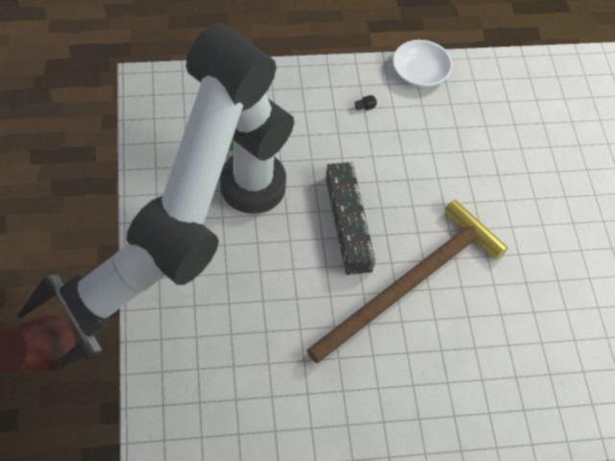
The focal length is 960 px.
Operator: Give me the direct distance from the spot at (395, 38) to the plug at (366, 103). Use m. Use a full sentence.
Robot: As the crow flies, the spot at (395, 38) to the plug at (366, 103) is 1.19 m.
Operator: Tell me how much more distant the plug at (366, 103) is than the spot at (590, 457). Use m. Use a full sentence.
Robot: How much farther the plug at (366, 103) is than the spot at (590, 457) from the camera: 0.28 m.
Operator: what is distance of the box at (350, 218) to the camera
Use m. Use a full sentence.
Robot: The camera is separated from the box at (350, 218) by 1.42 m.
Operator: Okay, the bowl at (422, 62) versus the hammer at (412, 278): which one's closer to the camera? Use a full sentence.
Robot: From the camera's viewpoint, the closer of the bowl at (422, 62) and the hammer at (412, 278) is the hammer.
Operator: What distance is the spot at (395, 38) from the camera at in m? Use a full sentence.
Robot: The depth at the spot at (395, 38) is 2.69 m.
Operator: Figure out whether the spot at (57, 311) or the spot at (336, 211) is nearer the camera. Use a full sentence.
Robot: Of the spot at (336, 211) and the spot at (57, 311), the one in front from the camera's view is the spot at (336, 211).
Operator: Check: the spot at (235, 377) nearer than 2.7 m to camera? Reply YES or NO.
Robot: YES
